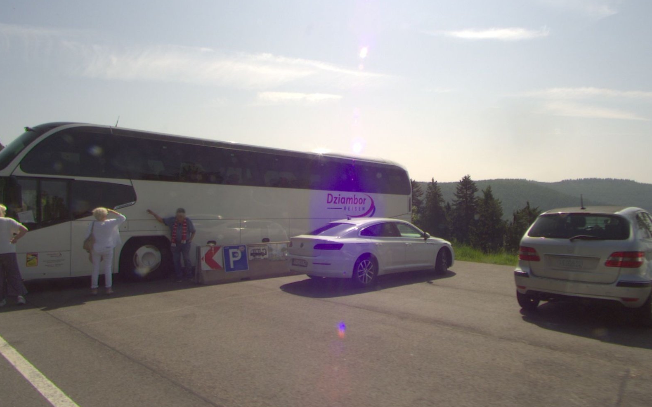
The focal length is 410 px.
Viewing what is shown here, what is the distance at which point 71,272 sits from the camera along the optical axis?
848 centimetres

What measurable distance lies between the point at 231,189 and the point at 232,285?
2898 millimetres

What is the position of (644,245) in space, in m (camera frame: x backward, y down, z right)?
(-4.99, 0.51, 4.08)

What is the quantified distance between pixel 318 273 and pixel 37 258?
17.9 feet

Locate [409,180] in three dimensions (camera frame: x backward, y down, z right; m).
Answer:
(-15.71, -0.86, 3.26)

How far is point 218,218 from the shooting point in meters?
10.5

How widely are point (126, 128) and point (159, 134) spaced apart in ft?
2.38

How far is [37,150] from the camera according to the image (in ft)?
27.1

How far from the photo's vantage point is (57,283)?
9.10 metres

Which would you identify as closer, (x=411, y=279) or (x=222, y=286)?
(x=222, y=286)

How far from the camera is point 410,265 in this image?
9388mm

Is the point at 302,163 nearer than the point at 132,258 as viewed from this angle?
No

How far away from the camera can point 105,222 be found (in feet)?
26.0

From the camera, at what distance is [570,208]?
6.34m

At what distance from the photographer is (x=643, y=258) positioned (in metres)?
4.96

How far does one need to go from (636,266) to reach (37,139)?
1029 centimetres

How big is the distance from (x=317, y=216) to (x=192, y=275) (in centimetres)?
435

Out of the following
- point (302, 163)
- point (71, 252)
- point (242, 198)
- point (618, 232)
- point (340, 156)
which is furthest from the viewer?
point (340, 156)

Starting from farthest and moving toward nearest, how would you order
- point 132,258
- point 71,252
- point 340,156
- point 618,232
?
point 340,156 > point 132,258 > point 71,252 > point 618,232

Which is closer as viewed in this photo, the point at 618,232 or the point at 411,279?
the point at 618,232

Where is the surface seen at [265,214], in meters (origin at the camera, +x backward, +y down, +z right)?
(-11.50, 0.31, -1.67)

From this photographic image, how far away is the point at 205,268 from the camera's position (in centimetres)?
912

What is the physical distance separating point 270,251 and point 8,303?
16.7 feet
